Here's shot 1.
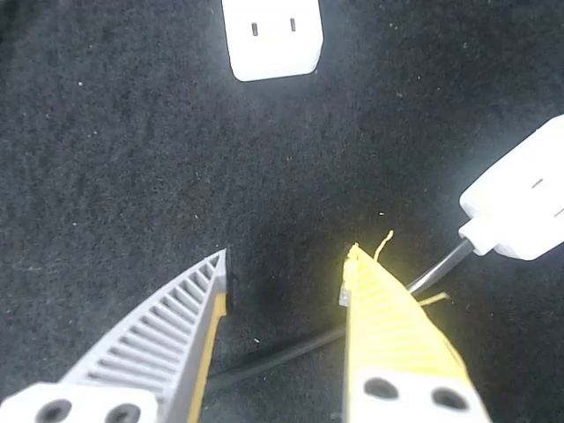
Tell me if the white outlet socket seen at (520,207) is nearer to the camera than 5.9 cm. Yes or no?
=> no
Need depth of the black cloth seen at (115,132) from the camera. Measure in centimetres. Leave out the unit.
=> 14
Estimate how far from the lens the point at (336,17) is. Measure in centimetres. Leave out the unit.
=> 15
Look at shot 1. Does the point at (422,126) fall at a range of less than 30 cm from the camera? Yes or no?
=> yes
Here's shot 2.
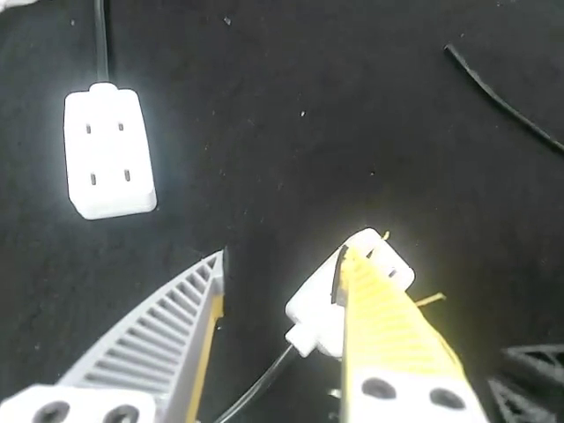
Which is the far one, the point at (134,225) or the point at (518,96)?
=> point at (518,96)
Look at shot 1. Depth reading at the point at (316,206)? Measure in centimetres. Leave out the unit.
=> 15
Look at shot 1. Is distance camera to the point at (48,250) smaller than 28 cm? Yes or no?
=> yes
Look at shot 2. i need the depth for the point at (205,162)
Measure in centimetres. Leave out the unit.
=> 19
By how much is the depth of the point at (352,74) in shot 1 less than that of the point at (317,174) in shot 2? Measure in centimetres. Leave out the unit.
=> 6
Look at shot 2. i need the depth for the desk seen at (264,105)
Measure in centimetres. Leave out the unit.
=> 22
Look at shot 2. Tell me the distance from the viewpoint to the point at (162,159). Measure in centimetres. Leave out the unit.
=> 19
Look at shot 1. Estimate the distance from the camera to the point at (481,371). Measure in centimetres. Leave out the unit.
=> 15
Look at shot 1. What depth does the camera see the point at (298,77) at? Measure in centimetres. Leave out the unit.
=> 15
